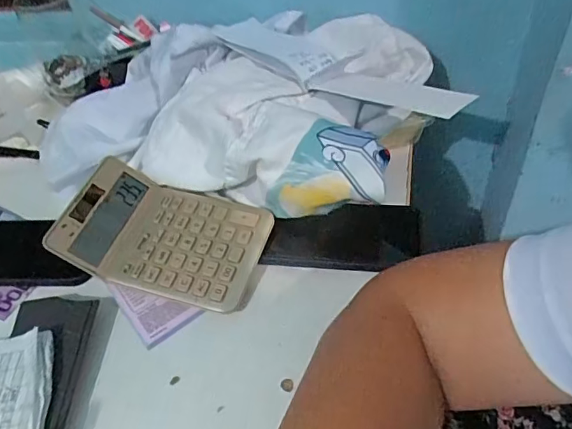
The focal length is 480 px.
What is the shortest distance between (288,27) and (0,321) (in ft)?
1.394

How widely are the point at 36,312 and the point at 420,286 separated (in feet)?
1.034

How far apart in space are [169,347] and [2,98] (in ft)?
1.517

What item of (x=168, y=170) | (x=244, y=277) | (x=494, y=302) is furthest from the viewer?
(x=168, y=170)

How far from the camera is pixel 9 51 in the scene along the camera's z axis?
683 millimetres

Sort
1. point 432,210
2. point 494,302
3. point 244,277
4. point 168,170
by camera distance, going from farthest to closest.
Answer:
point 432,210 → point 168,170 → point 244,277 → point 494,302

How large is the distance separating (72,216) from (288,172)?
192 millimetres

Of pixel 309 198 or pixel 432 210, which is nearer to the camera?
pixel 309 198

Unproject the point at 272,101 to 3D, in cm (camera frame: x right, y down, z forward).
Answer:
(-1.2, -10.7, 45.4)

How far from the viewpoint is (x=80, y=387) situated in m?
0.358

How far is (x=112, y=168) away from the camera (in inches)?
17.79

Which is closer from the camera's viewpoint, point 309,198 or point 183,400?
point 183,400

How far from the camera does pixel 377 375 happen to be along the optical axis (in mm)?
265

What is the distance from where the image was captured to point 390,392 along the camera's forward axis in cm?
26.0

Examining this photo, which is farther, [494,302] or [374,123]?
[374,123]

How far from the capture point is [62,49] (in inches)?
25.22

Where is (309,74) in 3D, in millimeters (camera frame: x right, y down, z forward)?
(23, -141, 483)

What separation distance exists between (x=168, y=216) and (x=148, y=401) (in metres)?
0.164

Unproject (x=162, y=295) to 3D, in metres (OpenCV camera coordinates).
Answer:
(-0.103, 0.068, 0.399)

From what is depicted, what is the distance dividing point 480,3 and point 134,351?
520mm

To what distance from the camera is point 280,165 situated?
0.412m

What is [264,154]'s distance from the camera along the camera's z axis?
16.23 inches

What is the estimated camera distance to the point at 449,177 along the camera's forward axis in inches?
26.72
